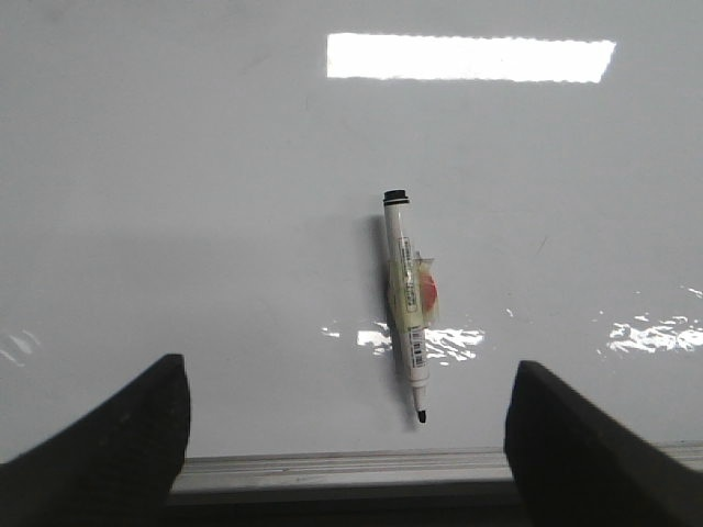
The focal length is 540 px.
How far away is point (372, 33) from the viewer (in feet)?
1.139

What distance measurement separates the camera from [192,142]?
1.081ft

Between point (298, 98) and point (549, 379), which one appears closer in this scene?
point (549, 379)

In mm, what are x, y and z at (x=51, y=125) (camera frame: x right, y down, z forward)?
(-176, -68, 320)

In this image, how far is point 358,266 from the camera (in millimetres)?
337

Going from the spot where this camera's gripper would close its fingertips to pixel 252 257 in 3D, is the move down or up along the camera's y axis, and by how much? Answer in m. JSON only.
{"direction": "up", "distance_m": 0.023}

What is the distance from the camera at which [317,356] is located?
329mm

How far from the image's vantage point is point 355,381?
33.1 centimetres

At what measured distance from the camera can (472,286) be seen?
0.345 m

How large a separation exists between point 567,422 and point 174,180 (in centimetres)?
28.5

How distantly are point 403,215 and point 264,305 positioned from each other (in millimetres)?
100

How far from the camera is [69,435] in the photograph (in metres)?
0.081

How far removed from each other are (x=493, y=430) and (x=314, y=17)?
283 mm

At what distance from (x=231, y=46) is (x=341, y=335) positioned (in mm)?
190

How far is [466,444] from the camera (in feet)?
1.106

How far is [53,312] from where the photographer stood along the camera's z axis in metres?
0.313

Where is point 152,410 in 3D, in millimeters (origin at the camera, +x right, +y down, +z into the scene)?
(-33, 28, 91)

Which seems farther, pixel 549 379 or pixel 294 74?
pixel 294 74

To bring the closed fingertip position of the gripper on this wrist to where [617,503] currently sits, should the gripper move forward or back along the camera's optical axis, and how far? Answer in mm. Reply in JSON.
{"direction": "back", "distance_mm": 43}

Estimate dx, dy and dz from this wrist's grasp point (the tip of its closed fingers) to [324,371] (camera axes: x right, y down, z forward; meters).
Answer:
(-0.016, 0.046, 0.213)

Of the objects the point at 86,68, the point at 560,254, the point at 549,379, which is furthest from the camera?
the point at 560,254

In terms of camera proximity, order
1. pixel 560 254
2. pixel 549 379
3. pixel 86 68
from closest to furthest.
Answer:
pixel 549 379, pixel 86 68, pixel 560 254

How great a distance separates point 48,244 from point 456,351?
0.823 ft

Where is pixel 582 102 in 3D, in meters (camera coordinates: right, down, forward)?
(0.152, -0.092, 0.361)

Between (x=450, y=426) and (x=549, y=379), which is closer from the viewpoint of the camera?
(x=549, y=379)

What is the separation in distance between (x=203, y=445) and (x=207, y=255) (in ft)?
0.363

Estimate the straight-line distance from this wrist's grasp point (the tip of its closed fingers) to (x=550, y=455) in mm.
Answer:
41
